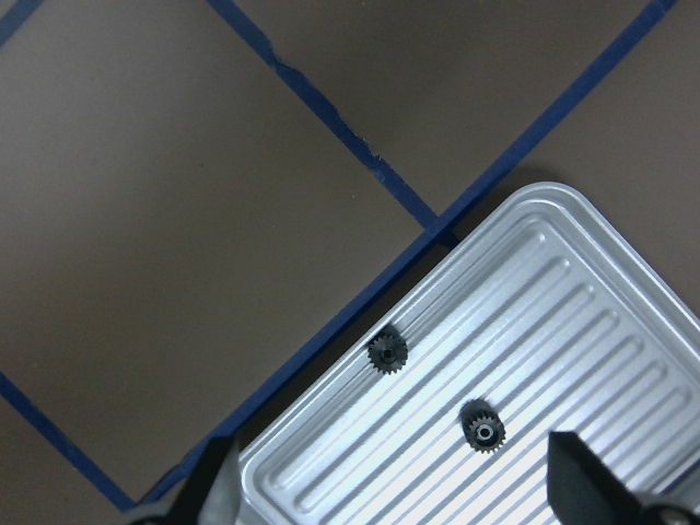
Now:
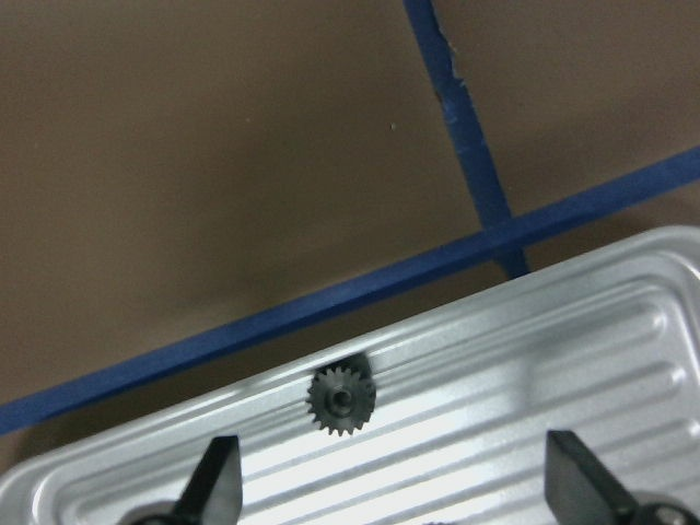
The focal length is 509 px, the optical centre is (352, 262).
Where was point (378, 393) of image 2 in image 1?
[407, 342]
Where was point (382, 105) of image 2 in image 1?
[341, 186]
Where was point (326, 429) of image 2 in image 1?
[387, 372]
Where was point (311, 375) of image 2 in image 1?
[366, 348]
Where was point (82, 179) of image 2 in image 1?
[196, 296]
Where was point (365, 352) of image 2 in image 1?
[390, 323]
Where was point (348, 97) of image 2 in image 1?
[321, 190]
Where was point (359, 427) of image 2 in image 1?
[403, 363]
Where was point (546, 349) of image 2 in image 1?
[487, 279]
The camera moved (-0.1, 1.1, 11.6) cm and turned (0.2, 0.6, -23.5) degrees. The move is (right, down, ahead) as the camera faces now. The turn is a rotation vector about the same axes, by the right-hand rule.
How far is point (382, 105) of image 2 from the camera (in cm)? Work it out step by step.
Same point in image 1: (341, 186)
Lens distortion: small
Corrected for the turn = (341, 186) rotated by (-0.2, -0.6, 23.5) degrees = (367, 189)
Parallax in y = 189 - 105 = 84 px
Pixels from centre = 189 - 262 = -73 px
Depth = (focal length * move down - pixels from centre * move ahead) / parallax = (509 * 1.1 - (-73) * 11.6) / 84 = (559.9 - (-846.8)) / 84 = 1406.7 / 84 = 16.7 cm
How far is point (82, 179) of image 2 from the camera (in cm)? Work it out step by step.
Same point in image 1: (196, 296)
Lens distortion: small
Corrected for the turn = (196, 296) rotated by (-0.2, -0.6, 23.5) degrees = (189, 232)
Parallax in x = 189 - 82 = 107 px
Pixels from centre = 189 - 352 = -163 px
Depth = (focal length * move right - pixels from centre * move ahead) / parallax = (509 * (-0.1) - (-163) * 11.6) / 107 = (-50.9 - (-1890.8)) / 107 = 1839.9 / 107 = 17.2 cm
